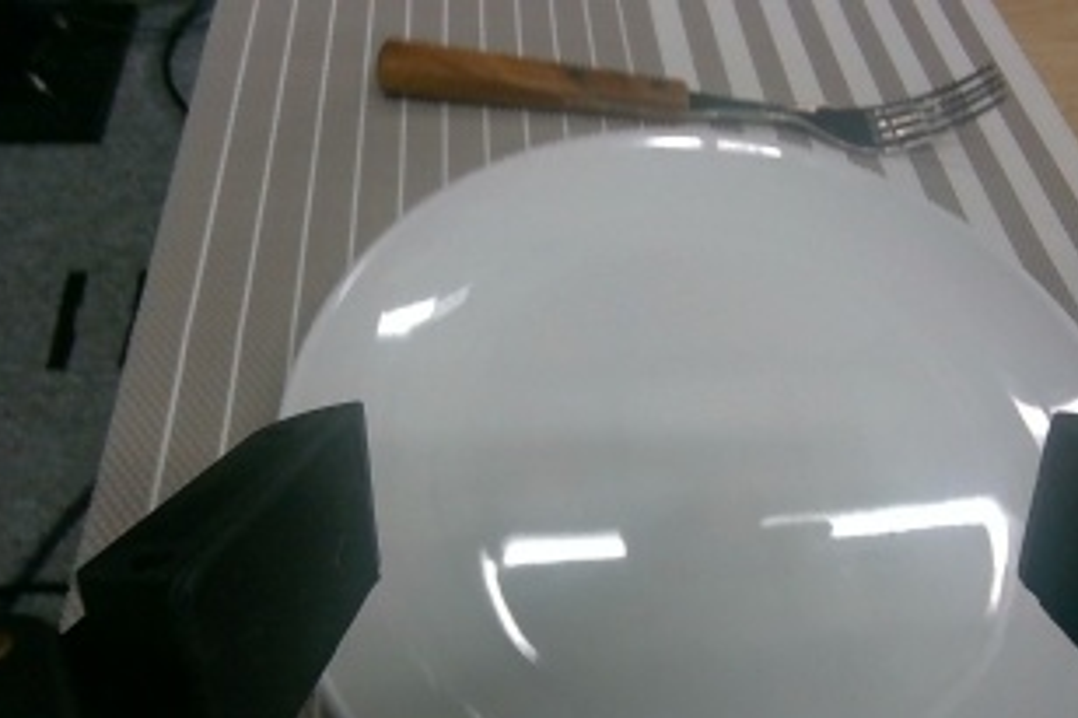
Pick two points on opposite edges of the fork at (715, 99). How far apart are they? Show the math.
Physical size ≈ 21.5 cm
Edges: (381, 85), (990, 111)
Size in the image = √((990 - 381)² + (111 - 85)²) = 610 px
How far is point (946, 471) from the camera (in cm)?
19.5
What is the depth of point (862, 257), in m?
0.221
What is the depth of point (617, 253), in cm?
21.5
